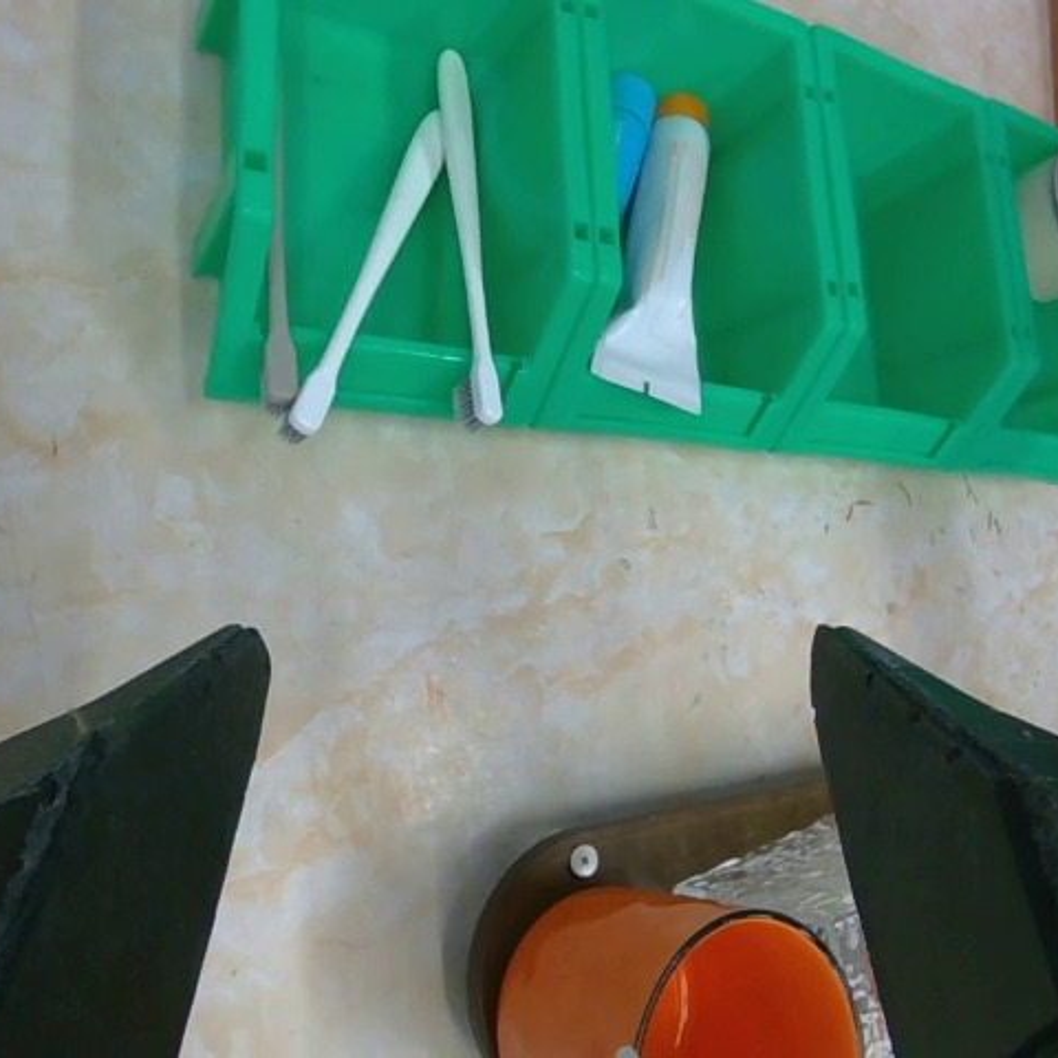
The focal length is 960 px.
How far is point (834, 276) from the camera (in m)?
0.389
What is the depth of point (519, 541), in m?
0.387
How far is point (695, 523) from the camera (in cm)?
43.5
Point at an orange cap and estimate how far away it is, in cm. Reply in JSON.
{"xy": [684, 104], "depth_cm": 42.8}
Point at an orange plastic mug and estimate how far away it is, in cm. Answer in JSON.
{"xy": [664, 975], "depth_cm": 25.8}
